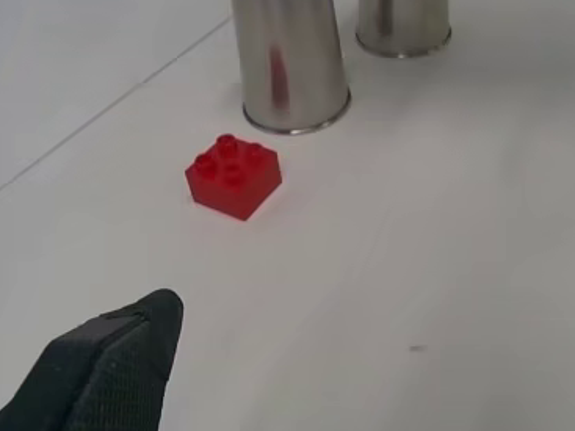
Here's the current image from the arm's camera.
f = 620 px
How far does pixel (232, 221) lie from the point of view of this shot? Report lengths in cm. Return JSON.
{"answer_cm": 28.5}
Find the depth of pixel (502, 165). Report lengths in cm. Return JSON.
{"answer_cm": 28.8}
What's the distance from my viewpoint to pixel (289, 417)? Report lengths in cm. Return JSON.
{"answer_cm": 20.7}
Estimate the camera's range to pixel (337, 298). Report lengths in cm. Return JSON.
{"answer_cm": 24.4}
